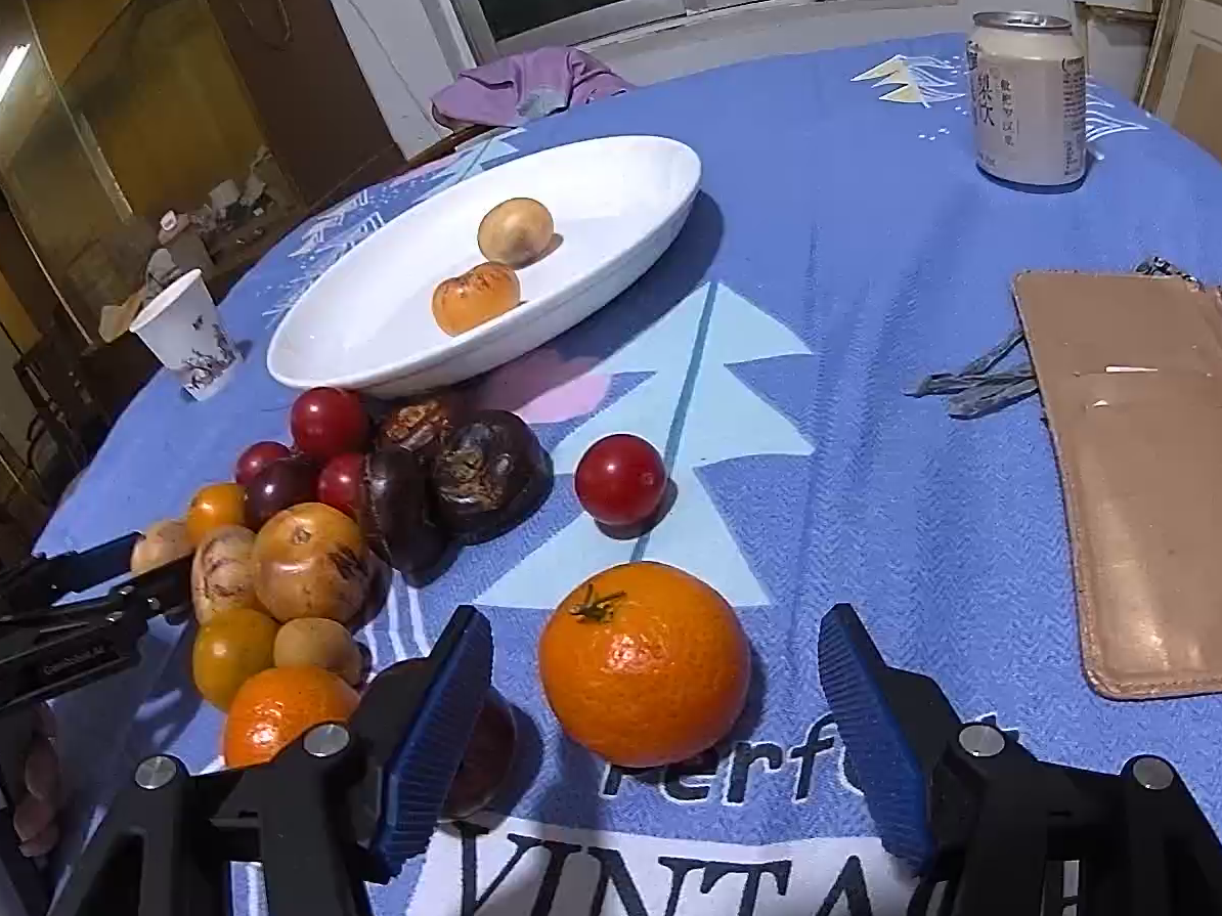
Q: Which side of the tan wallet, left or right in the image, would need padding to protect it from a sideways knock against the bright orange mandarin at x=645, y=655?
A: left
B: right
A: A: left
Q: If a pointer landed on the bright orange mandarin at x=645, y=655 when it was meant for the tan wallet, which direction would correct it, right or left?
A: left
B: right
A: B: right
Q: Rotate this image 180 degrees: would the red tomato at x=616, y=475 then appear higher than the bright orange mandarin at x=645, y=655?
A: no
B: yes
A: A: no
